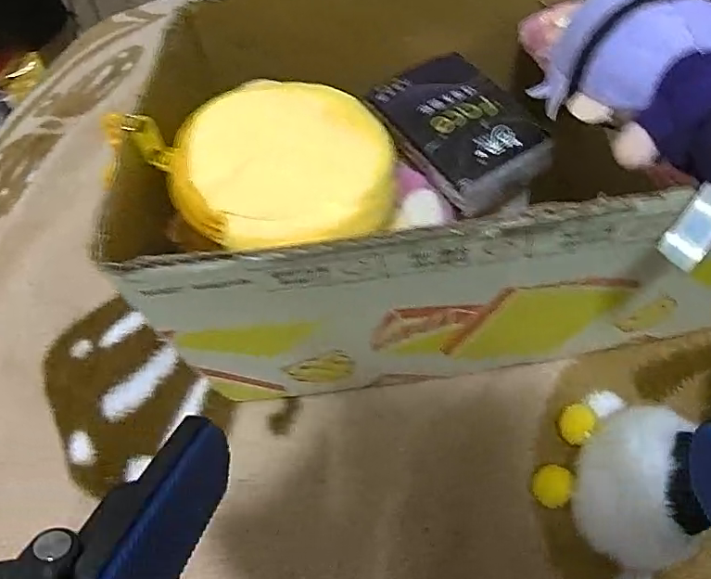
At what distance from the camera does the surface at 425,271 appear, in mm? Close to 159 millimetres.
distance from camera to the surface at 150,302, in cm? Somewhere near 16.7 centimetres.
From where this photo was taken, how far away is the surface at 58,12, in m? Its depth is about 0.916 metres.
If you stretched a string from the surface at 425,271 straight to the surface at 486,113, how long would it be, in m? roughly 0.083 metres
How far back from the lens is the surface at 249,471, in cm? Around 23.0 centimetres.
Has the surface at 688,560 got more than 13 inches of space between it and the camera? no
